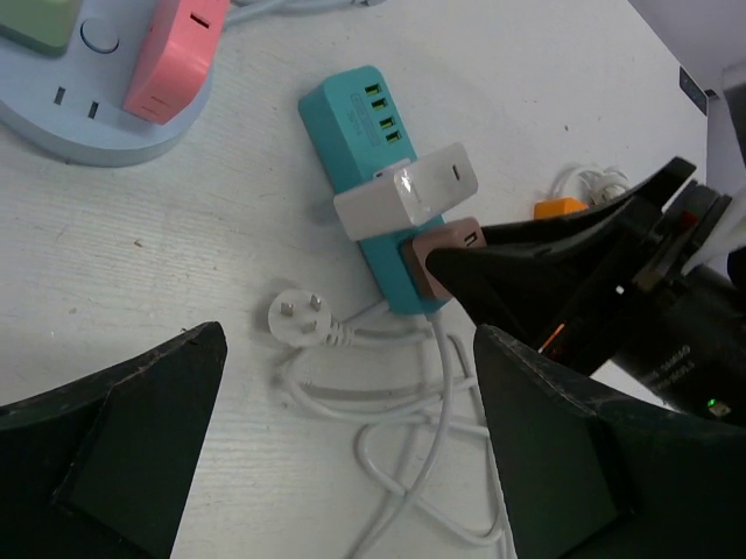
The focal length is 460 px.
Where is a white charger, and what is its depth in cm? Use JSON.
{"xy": [410, 192], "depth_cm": 22.2}
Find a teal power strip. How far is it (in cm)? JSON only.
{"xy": [351, 117], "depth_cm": 27.1}
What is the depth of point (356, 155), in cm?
27.2
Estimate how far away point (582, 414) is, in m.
0.076
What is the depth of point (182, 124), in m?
0.218
